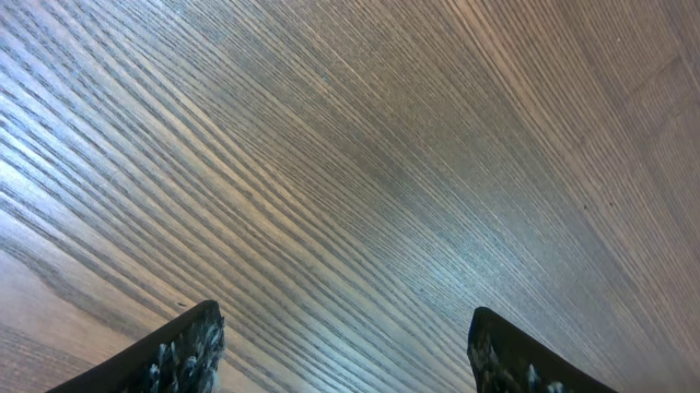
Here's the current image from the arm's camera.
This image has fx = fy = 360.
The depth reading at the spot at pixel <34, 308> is 0.18 m.
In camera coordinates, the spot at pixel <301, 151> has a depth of 0.18 m.
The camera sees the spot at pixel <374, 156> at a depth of 0.19 m.
